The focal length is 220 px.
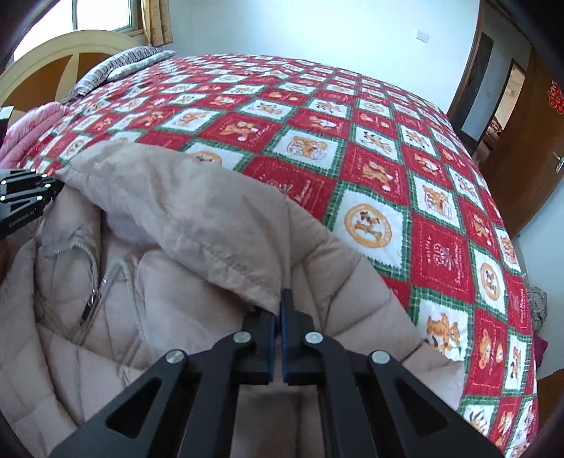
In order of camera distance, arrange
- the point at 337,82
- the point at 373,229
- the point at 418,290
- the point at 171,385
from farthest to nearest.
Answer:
the point at 337,82, the point at 373,229, the point at 418,290, the point at 171,385

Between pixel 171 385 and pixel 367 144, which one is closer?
pixel 171 385

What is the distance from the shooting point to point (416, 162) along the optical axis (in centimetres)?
28.0

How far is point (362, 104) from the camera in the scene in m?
0.402

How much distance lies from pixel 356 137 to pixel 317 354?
1.055 feet

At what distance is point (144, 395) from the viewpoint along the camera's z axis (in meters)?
0.045

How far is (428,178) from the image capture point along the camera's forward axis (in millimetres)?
258

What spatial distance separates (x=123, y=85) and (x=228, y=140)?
0.831 m

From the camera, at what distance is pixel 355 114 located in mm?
360

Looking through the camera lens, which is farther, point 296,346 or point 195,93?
point 195,93

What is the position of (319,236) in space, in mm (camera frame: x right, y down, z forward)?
(31, -3, 150)

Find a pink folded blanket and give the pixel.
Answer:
[32,130]

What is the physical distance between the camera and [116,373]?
93mm

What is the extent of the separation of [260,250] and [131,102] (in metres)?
0.604

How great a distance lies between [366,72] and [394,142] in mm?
1555

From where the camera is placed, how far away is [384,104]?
1.393 feet

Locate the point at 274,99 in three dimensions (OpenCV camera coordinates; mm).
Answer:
(-3, -283, 364)

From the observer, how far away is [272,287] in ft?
0.346
